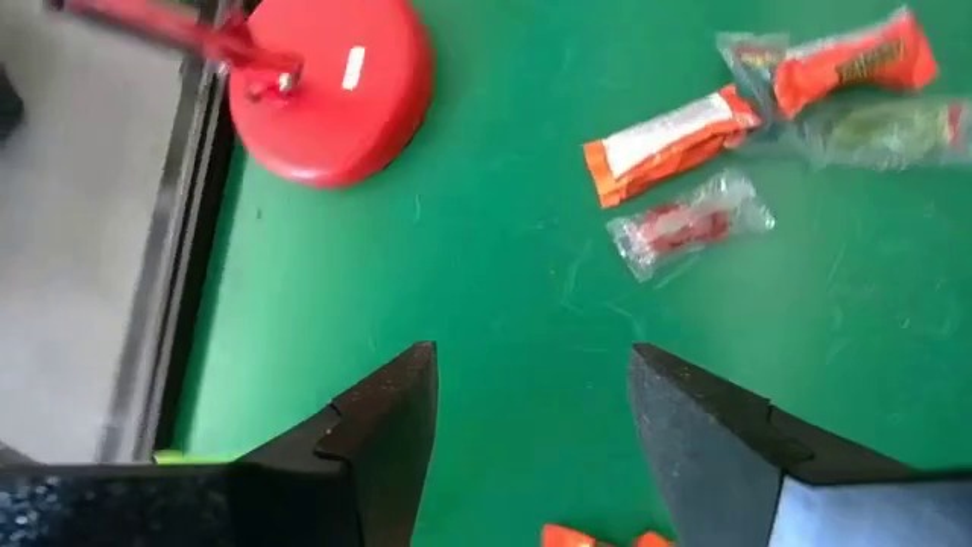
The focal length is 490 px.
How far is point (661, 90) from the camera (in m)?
0.280
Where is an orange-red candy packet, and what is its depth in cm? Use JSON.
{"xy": [653, 151], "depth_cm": 26.6}
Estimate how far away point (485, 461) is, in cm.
29.9
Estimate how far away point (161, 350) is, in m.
0.363
